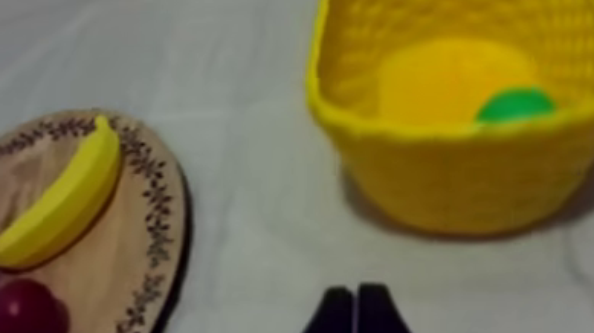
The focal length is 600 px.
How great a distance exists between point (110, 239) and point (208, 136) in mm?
111

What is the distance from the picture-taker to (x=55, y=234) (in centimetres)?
39.7

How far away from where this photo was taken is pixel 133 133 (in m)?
0.460

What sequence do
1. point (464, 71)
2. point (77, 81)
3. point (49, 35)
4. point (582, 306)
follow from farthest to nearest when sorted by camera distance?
point (49, 35)
point (77, 81)
point (464, 71)
point (582, 306)

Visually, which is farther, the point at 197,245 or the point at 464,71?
the point at 464,71

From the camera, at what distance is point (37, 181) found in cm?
47.0

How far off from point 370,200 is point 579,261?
0.455 feet

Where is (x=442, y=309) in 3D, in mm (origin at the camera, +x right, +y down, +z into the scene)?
(81, 81, 321)

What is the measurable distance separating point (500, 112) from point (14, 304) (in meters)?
0.325

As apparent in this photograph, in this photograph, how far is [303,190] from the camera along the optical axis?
0.402m

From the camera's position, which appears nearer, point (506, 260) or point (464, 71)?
point (506, 260)

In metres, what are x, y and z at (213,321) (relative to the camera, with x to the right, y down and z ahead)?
(-0.052, 0.093, 0.349)

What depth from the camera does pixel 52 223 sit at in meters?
0.394

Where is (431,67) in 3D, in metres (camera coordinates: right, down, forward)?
(0.104, -0.077, 0.450)

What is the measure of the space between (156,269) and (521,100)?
254 mm

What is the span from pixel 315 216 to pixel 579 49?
0.683 ft

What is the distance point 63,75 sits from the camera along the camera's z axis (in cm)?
57.2

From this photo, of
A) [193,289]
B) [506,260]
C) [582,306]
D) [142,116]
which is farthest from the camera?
[142,116]

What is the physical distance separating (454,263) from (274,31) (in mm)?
289

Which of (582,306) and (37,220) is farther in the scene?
(37,220)

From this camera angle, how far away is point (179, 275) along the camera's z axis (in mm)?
376

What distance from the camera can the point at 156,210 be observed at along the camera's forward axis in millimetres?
403

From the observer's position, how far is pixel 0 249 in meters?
0.395
